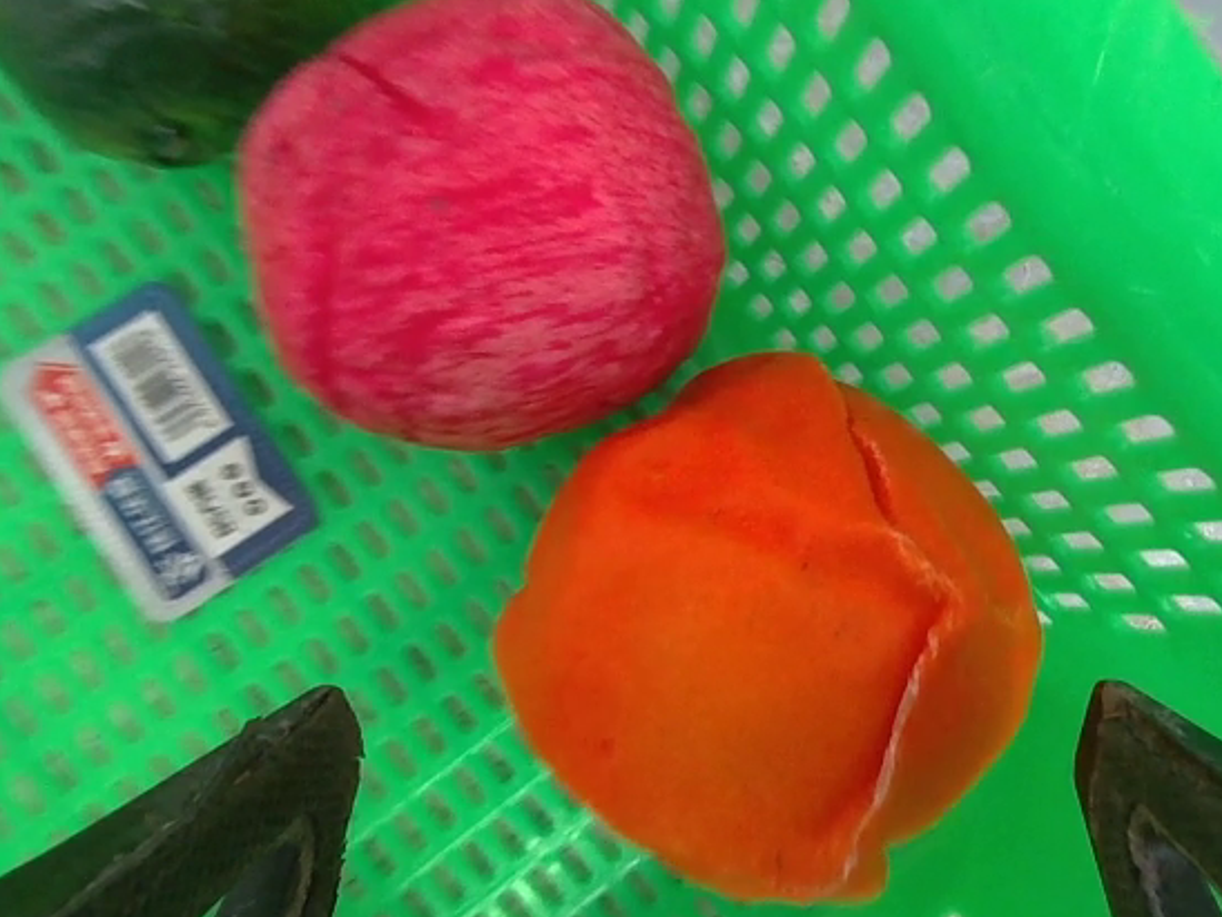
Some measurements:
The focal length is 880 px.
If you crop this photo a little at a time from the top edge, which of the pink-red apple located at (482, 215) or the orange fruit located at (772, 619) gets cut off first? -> the pink-red apple
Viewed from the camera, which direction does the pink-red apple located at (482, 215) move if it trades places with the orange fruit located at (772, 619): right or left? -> right
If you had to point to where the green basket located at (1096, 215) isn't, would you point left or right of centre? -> left
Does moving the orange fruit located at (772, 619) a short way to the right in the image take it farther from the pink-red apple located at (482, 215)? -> yes
